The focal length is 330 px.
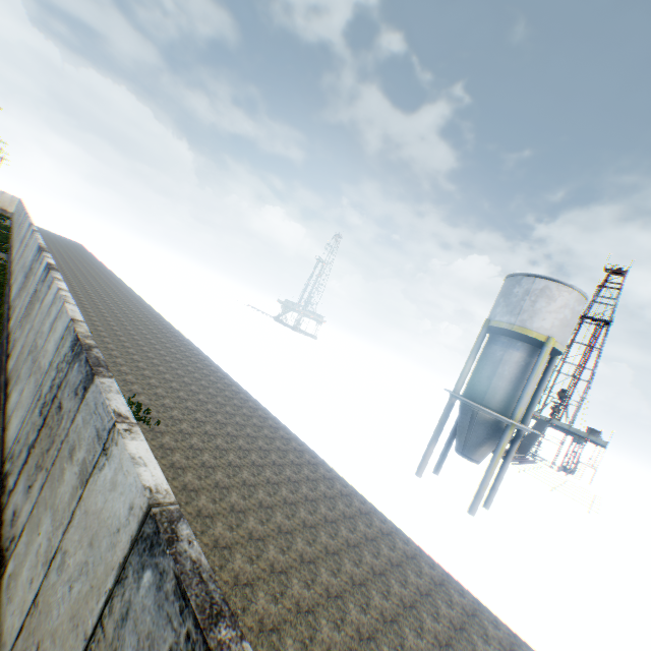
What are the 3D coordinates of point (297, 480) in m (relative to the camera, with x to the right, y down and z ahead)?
(-1.02, 5.68, 11.91)

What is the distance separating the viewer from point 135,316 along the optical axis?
84.4 feet

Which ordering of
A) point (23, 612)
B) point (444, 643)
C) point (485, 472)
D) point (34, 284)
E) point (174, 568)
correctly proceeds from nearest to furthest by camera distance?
point (174, 568) < point (23, 612) < point (444, 643) < point (34, 284) < point (485, 472)

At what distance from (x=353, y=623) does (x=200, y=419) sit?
8816 mm

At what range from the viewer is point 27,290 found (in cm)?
1123

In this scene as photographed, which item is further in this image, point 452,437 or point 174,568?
point 452,437

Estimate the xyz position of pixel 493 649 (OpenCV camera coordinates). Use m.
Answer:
(4.19, 8.06, 8.09)

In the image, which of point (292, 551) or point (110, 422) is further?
point (292, 551)

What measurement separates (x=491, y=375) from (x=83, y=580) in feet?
60.8

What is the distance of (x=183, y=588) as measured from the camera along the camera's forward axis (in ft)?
6.38

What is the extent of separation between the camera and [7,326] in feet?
38.4

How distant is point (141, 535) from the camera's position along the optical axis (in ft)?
7.84

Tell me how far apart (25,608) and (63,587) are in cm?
98

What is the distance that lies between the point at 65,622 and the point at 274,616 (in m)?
4.96

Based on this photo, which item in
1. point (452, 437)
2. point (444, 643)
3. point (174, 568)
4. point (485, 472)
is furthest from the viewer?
point (452, 437)

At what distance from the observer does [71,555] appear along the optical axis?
3029mm

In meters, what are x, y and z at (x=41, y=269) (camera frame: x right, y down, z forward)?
(-9.29, -1.85, 10.64)

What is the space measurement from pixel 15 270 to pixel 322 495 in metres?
19.6

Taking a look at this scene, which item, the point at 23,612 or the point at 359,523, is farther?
the point at 359,523

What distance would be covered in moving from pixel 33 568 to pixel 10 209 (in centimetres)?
7644

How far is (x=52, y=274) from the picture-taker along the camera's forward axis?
28.9 ft

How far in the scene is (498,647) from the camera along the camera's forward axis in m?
8.24

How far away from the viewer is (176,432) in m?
11.4
